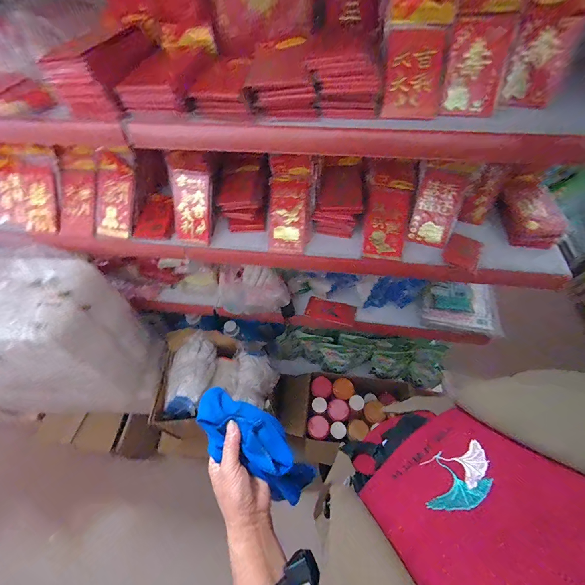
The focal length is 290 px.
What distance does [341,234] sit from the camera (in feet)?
2.277

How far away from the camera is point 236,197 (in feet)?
2.377

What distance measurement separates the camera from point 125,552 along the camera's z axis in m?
1.002

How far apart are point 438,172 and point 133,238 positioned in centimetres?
74.1

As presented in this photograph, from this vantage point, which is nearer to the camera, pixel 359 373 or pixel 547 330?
pixel 547 330

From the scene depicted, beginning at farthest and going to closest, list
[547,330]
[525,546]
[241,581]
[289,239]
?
[547,330] > [289,239] > [241,581] > [525,546]

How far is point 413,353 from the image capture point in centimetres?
108.5

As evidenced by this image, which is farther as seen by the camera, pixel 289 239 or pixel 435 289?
pixel 435 289

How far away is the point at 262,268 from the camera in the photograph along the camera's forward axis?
81.8 cm

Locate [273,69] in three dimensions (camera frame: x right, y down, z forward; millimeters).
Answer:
(-35, -418, 545)

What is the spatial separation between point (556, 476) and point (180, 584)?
1284mm

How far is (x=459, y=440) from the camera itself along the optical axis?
27.8 centimetres

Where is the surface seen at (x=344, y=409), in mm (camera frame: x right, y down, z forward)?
(197, 439, 1095)

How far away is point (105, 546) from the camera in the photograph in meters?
1.030

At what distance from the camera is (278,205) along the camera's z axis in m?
0.700

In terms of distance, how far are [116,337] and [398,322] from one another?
2.797ft

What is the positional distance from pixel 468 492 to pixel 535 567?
5.1 cm

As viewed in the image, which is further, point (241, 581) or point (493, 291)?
point (493, 291)

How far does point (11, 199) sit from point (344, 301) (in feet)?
3.152

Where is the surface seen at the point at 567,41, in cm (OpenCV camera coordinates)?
(50.2, -45.6, 53.0)

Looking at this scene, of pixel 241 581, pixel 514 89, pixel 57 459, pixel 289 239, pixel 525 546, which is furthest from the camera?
pixel 57 459

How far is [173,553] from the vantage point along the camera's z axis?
1028 millimetres

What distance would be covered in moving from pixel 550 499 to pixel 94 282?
886 millimetres
